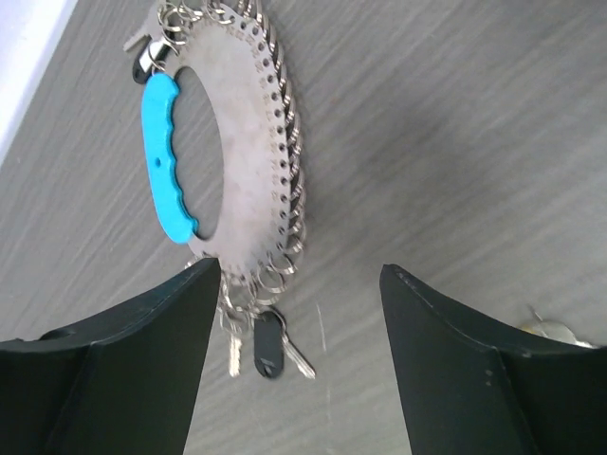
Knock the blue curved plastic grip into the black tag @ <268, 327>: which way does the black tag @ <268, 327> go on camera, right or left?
Right
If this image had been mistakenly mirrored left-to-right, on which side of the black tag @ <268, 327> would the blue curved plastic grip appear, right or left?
Right
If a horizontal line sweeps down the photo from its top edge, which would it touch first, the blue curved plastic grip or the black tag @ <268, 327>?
The blue curved plastic grip
